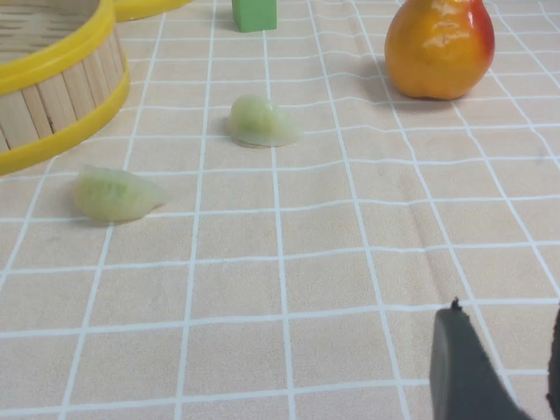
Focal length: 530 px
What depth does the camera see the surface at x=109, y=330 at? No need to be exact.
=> Close to 26 centimeters.
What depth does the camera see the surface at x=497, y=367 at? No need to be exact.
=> Close to 24 centimeters.
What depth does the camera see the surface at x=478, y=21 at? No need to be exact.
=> Close to 37 centimeters.
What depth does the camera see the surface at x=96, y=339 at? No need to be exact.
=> Close to 26 centimeters.
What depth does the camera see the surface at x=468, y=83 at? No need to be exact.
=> Close to 39 centimeters.
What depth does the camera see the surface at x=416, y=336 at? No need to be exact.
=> Close to 25 centimeters.
